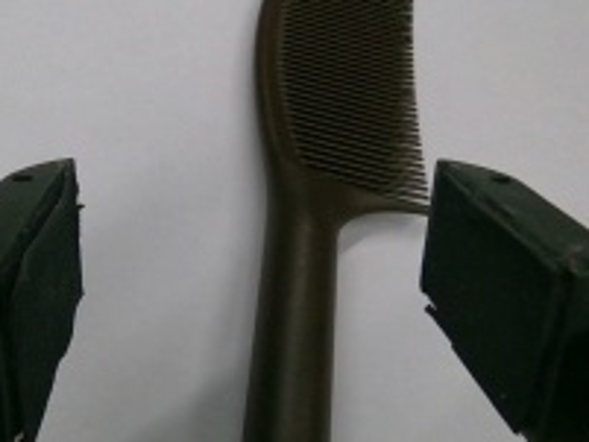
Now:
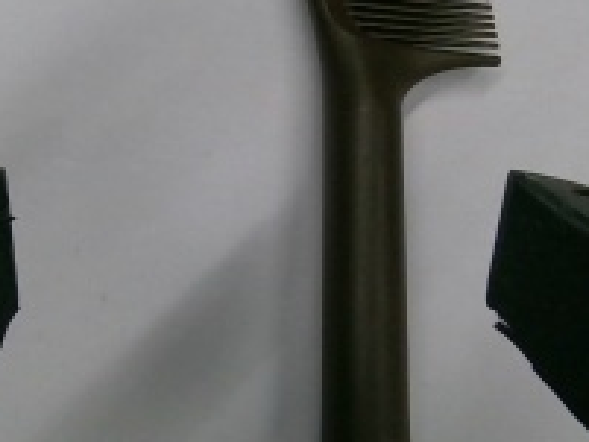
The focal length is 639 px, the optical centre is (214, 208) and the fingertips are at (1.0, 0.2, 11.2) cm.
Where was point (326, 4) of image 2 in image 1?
[275, 139]
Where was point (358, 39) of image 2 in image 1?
[302, 170]
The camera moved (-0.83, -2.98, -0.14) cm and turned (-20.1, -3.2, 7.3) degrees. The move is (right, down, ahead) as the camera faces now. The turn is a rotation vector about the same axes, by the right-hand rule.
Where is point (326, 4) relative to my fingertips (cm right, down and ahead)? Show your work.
Match in image 1: (275, 139)
Lens distortion: small
Corrected for the turn = (275, 139) rotated by (20.1, 3.2, -7.3) degrees = (294, -119)
Parallax in y = -119 - 4 = -123 px
Pixels from centre = -119 - 208 = -327 px
Depth = (focal length * move down - pixels from centre * move ahead) / parallax = (639 * (-2.98) - (-327) * (-0.14)) / (-123) = (-1904.22 - 45.78) / (-123) = -1950 / (-123) = 15.9 cm
Right of the camera = (x - centre x) * depth / focal length = (326 - 214) * 15.9 / 639 = 2.8 cm
Down from the camera = (y - centre y) * depth / focal length = (4 - 208) * 15.9 / 639 = -5.1 cm
From the fingertips = (right, down, depth) - fingertips = (2.8, -5.1, 15.9) - (1.0, 0.2, 11.2) = (1.8, -5.3, 4.7) cm
Between the fingers? no
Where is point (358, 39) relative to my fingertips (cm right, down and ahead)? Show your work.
Match in image 1: (302, 170)
Lens distortion: small
Corrected for the turn = (302, 170) rotated by (20.1, 3.2, -7.3) degrees = (327, -86)
Parallax in y = -86 - 39 = -125 px
Pixels from centre = -86 - 208 = -294 px
Depth = (focal length * move down - pixels from centre * move ahead) / parallax = (639 * (-2.98) - (-294) * (-0.14)) / (-125) = (-1904.22 - 41.16) / (-125) = -1945.38 / (-125) = 15.6 cm
Right of the camera = (x - centre x) * depth / focal length = (358 - 214) * 15.6 / 639 = 3.5 cm
Down from the camera = (y - centre y) * depth / focal length = (39 - 208) * 15.6 / 639 = -4.1 cm
From the fingertips = (right, down, depth) - fingertips = (3.5, -4.1, 15.6) - (1.0, 0.2, 11.2) = (2.5, -4.3, 4.4) cm
Between the fingers? no
